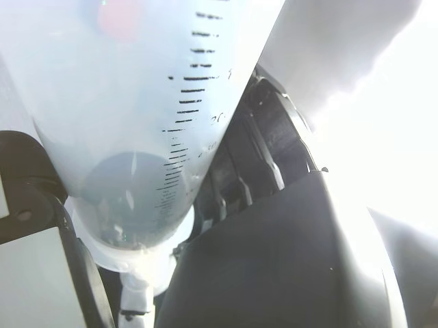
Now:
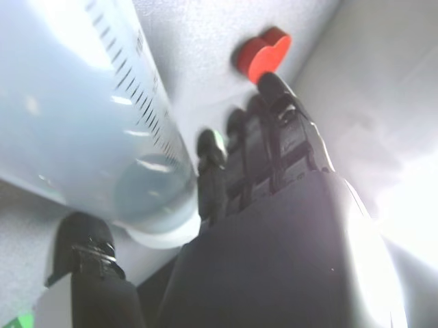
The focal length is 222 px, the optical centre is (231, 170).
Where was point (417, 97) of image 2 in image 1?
[299, 47]
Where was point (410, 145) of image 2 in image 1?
[307, 95]
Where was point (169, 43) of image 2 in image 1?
out of view
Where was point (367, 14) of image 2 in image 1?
out of view
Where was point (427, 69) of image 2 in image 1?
[300, 19]
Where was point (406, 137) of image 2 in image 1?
[302, 88]
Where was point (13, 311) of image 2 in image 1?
out of view
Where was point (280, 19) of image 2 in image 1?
out of view
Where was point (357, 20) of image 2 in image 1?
out of view
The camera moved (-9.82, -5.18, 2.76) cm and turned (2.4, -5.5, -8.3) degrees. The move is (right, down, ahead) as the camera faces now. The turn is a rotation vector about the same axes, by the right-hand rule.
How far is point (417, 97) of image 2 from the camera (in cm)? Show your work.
Same point in image 1: (299, 47)
Lens distortion: small
Corrected for the turn = (299, 47) rotated by (-2.4, 5.5, 8.3) degrees = (338, 67)
Disparity in x = 338 - 417 = -79 px
Pixels from centre = 338 - 231 = 107 px
Depth = (focal length * move right - pixels from centre * move ahead) / disparity = (222 * (-9.82) - 107 * 2.76) / (-79) = (-2180.04 - 295.32) / (-79) = -2475.36 / (-79) = 31.3 cm
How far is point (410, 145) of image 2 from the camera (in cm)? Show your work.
Same point in image 1: (307, 95)
Lens distortion: small
Corrected for the turn = (307, 95) rotated by (-2.4, 5.5, 8.3) degrees = (340, 116)
Disparity in x = 340 - 410 = -70 px
Pixels from centre = 340 - 231 = 109 px
Depth = (focal length * move right - pixels from centre * move ahead) / disparity = (222 * (-9.82) - 109 * 2.76) / (-70) = (-2180.04 - 300.84) / (-70) = -2480.88 / (-70) = 35.4 cm
